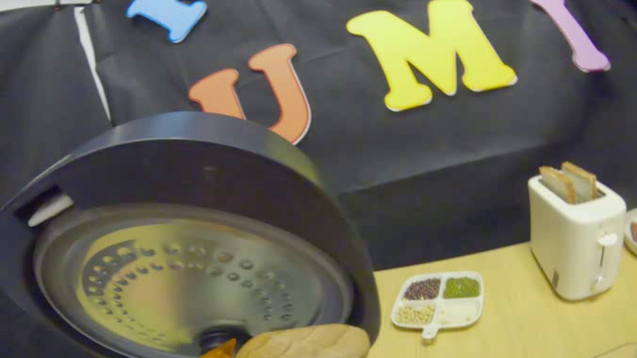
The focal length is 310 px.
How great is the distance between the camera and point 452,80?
2.190 feet

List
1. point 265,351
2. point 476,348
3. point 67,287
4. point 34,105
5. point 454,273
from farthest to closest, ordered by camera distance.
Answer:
point 34,105 > point 454,273 > point 476,348 > point 67,287 > point 265,351

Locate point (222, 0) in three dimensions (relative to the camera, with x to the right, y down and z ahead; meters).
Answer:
(-0.243, -0.627, 0.738)

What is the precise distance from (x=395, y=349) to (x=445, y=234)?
1.309ft

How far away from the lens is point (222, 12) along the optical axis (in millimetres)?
743

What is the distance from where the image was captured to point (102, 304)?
0.379 ft

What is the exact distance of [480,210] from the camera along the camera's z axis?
683 mm

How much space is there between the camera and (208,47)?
754 mm

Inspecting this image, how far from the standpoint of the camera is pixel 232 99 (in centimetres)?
75.8

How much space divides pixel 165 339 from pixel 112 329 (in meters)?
0.033

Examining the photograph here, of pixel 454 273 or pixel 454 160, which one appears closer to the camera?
pixel 454 273

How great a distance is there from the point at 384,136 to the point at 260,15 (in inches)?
20.04

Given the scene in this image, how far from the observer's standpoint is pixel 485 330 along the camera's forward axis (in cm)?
37.0

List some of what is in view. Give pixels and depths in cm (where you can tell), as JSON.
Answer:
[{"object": "lid", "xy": [181, 255], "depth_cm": 10.8}, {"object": "table", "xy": [520, 340]}, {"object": "white toaster", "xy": [577, 241]}]

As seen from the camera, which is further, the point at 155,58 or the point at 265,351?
the point at 155,58

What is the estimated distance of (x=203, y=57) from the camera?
2.480 ft

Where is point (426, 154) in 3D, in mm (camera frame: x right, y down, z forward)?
(263, -72, 711)

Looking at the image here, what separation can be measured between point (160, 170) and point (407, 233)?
73.0 centimetres
